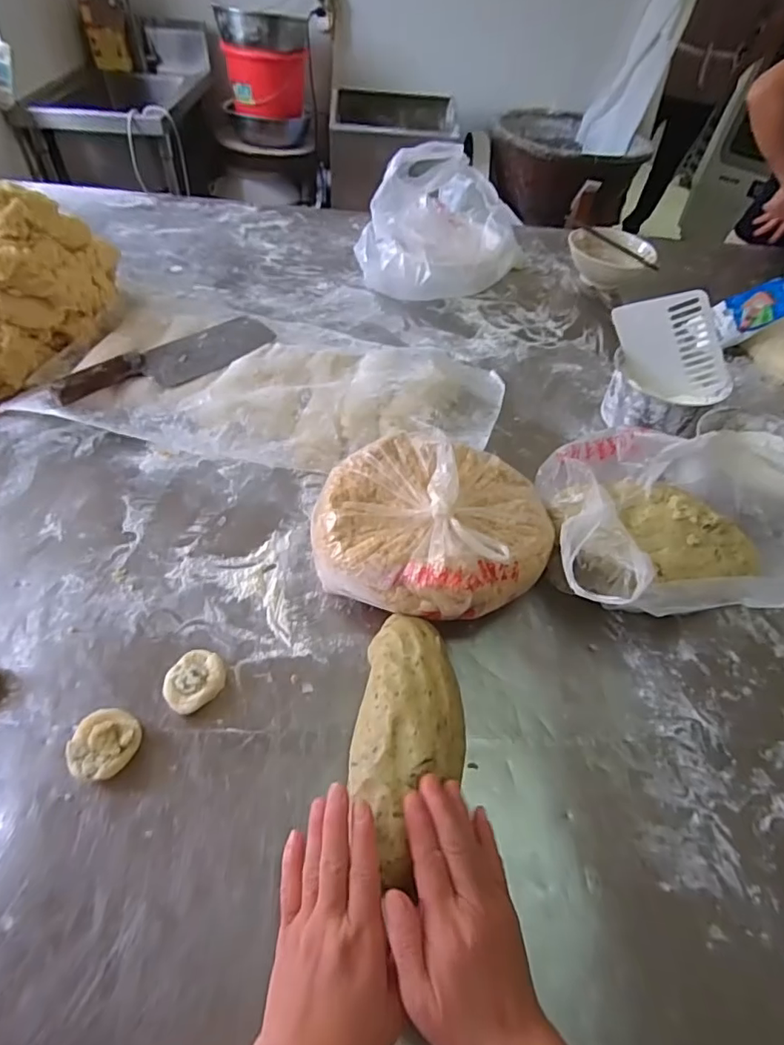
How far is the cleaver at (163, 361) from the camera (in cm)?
69.9
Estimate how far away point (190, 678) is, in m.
0.467
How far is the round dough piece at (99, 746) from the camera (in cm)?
43.4
